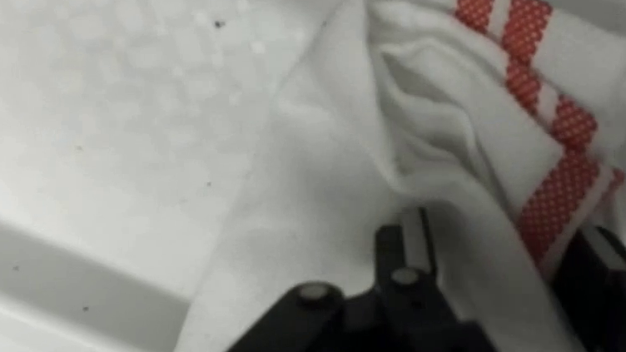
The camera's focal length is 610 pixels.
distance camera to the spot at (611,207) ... 0.16 meters
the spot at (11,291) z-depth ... 0.19 meters
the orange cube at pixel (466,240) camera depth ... orange cube not found
